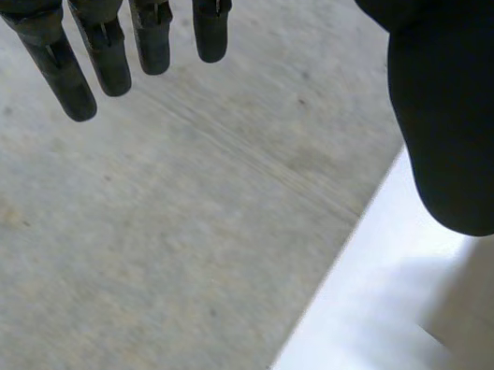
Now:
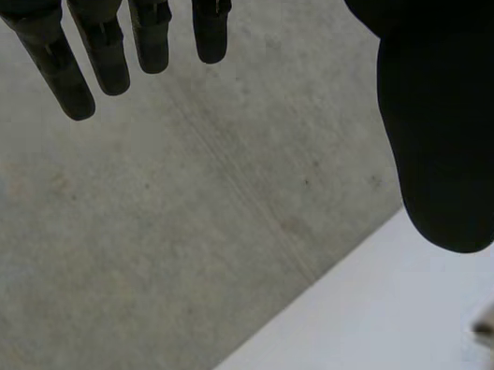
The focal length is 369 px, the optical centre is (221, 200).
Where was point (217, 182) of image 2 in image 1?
[190, 143]
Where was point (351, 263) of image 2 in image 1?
[395, 178]
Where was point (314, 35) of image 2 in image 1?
out of view
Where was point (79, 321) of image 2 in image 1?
[84, 369]
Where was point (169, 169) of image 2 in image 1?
[127, 149]
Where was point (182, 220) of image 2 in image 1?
[164, 203]
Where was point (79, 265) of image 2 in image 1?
[59, 302]
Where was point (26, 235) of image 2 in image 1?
out of view
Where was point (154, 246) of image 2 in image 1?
[141, 247]
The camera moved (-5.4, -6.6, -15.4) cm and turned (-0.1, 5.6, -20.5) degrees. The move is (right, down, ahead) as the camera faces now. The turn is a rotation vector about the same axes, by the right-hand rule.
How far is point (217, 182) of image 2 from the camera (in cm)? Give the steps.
In image 1: (190, 143)
Lens distortion: small
Corrected for the turn = (190, 143) rotated by (0.1, -5.6, 20.5) degrees = (176, 128)
Parallax in y = 128 - 182 = -54 px
Pixels from centre = 128 - 200 = -72 px
Depth = (focal length × move down - pixels from centre × move ahead) / parallax = (369 × (-6.6) - (-72) × (-15.4)) / (-54) = (-2435.4 - 1108.8) / (-54) = -3544.2 / (-54) = 65.6 cm
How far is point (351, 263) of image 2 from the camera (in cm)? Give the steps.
In image 1: (395, 178)
Lens distortion: small
Corrected for the turn = (395, 178) rotated by (0.1, -5.6, 20.5) degrees = (350, 232)
Parallax in y = 232 - 263 = -31 px
Pixels from centre = 232 - 200 = 32 px
Depth = (focal length × move down - pixels from centre × move ahead) / parallax = (369 × (-6.6) - 32 × (-15.4)) / (-31) = (-2435.4 - (-492.8)) / (-31) = -1942.6 / (-31) = 62.7 cm
